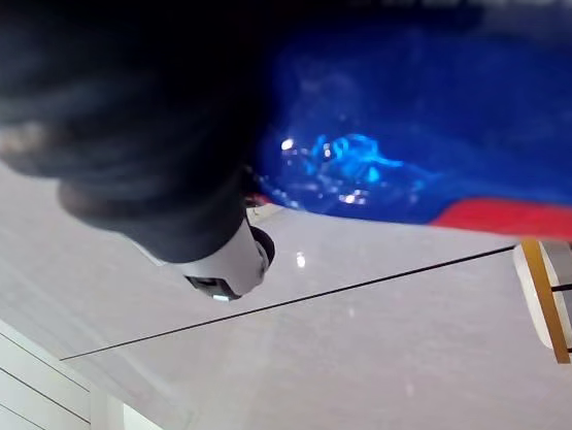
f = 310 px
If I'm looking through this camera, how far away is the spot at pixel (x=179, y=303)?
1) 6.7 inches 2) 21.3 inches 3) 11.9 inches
2
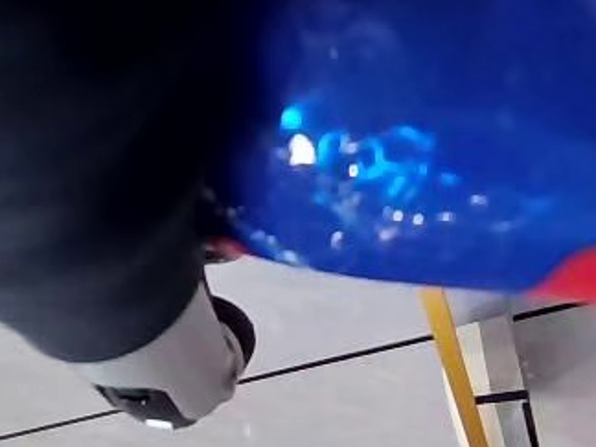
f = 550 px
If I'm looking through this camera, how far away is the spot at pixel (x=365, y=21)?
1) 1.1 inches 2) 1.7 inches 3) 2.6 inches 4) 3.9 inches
3
